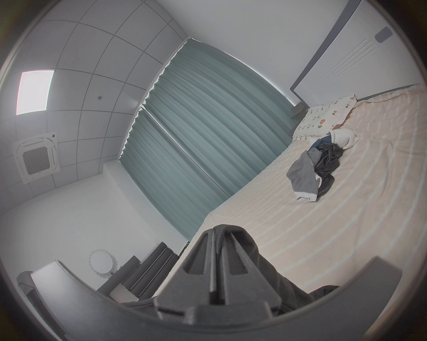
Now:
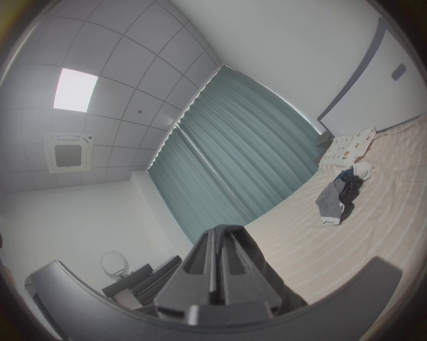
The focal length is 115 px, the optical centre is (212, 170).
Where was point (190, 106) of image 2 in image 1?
[155, 84]
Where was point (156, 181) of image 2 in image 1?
[130, 170]
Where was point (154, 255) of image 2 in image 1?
[139, 245]
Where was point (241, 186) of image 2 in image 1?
[214, 164]
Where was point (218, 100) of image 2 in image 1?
[184, 75]
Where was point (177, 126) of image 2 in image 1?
[142, 108]
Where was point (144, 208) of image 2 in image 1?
[120, 200]
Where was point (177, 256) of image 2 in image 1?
[162, 243]
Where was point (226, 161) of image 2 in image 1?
[196, 139]
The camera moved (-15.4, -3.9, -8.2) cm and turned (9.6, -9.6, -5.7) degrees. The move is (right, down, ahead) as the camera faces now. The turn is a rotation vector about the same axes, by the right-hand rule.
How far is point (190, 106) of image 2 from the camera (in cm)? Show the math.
Same point in image 1: (155, 84)
Lens distortion: too large to triangulate
Estimated depth ≈ 233.4 cm
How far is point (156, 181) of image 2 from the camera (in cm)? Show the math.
Same point in image 1: (130, 170)
Lens distortion: too large to triangulate
Estimated depth ≈ 297.9 cm
